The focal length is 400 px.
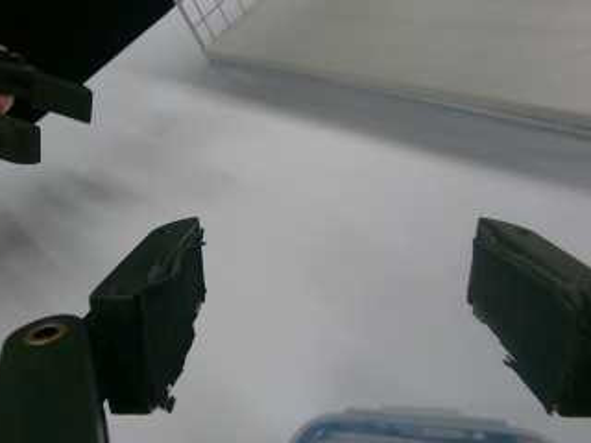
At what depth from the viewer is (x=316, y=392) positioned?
0.642 feet

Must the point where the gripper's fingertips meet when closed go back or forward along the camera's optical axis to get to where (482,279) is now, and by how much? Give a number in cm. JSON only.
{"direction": "back", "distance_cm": 2.2}

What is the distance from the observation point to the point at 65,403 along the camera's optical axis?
5.3 centimetres

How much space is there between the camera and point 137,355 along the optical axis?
0.07 m

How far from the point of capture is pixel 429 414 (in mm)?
172

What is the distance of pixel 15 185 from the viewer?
409 millimetres

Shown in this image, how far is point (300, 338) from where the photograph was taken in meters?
0.21

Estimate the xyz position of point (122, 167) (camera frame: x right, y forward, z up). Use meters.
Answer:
(-0.155, 0.364, 0.049)

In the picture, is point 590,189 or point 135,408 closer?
point 135,408

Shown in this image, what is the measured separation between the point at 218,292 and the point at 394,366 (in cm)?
11.5

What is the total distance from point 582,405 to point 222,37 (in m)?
0.43

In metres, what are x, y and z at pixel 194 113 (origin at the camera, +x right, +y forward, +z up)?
(-0.093, 0.375, 0.101)

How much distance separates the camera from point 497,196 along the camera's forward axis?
0.724 ft

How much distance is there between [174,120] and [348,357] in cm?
28.0

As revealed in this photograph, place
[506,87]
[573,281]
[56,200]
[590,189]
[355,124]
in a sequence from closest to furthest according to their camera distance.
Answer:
[573,281]
[590,189]
[506,87]
[355,124]
[56,200]

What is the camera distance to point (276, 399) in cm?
20.1

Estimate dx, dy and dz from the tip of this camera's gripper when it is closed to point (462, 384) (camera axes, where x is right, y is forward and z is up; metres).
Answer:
(0.063, 0.064, -0.066)

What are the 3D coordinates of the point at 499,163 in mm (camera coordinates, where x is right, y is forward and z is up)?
(119, 232, 34)

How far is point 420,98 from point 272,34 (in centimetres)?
18.0

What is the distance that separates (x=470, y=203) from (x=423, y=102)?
0.09 m

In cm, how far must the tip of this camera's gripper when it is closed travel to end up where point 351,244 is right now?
12.7

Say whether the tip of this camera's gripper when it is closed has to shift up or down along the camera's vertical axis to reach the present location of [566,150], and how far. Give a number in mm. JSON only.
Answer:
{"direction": "up", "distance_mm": 46}

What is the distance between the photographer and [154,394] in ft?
0.24

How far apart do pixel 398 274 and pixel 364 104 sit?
0.472 feet

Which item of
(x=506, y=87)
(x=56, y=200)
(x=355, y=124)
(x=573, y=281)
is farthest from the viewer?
(x=56, y=200)

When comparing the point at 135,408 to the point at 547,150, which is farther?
the point at 547,150

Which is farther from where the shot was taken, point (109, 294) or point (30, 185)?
point (30, 185)
